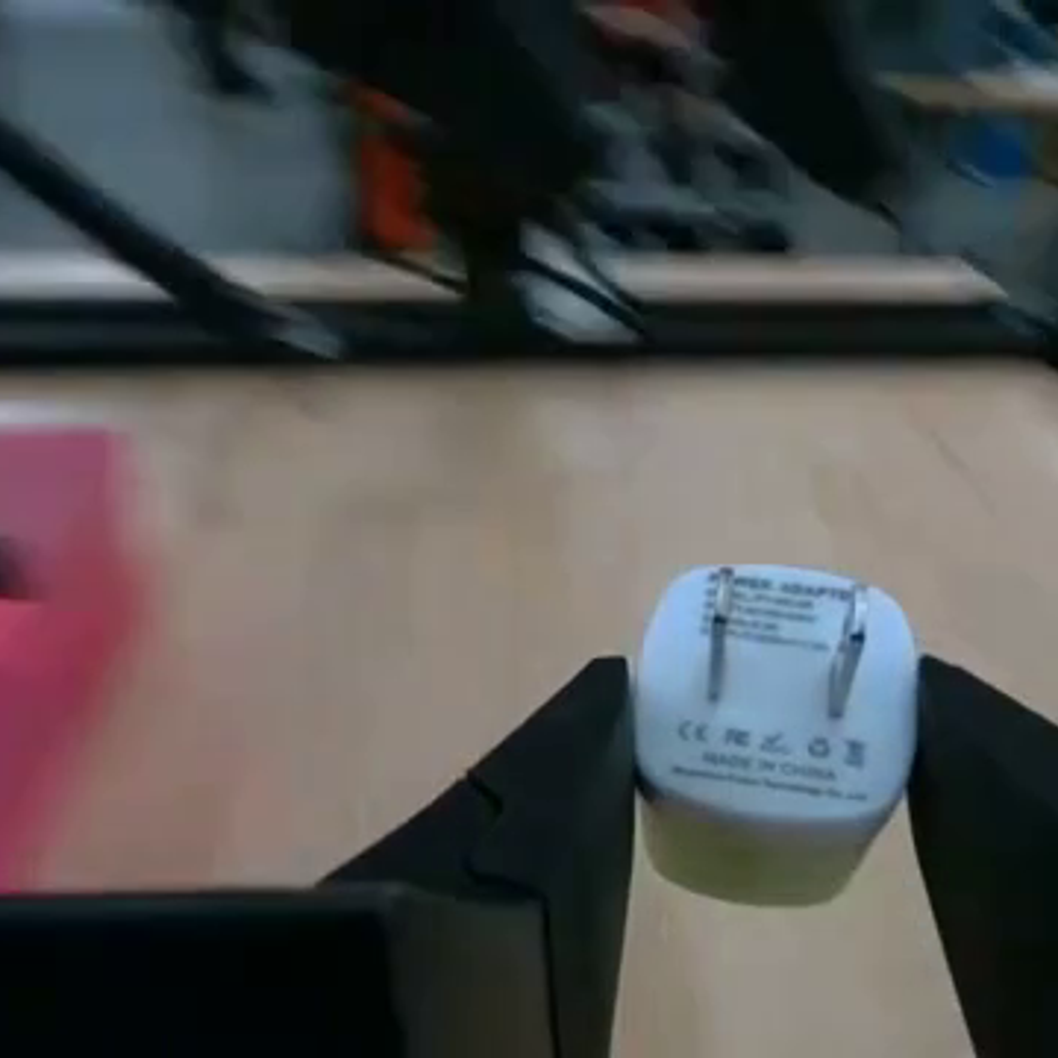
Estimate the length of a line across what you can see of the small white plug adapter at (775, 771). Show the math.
Real size ~ 3.7 cm
Opposite edges: (775, 565), (775, 906)
Size in pixels = 906 - 565 = 341 px
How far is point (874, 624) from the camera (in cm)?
9.5
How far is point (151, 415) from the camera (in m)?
0.491
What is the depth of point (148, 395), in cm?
50.8
